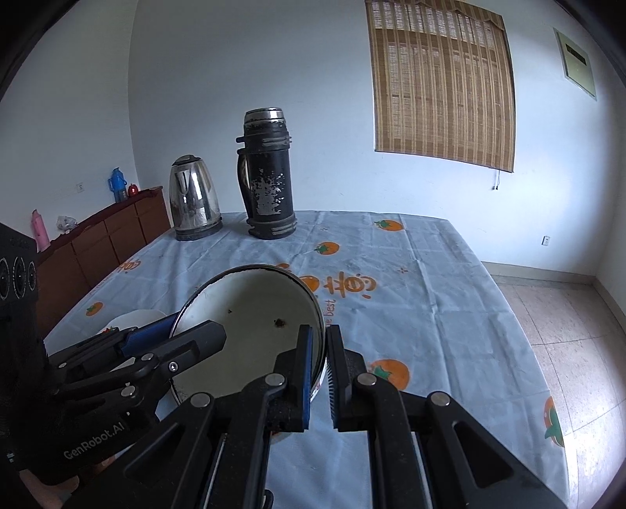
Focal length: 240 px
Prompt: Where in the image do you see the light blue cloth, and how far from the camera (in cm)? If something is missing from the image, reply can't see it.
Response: 430,294, 39.0 centimeters

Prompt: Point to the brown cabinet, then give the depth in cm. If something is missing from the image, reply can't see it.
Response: 110,243, 155.6 centimeters

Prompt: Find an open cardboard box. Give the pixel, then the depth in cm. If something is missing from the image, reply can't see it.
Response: can't see it

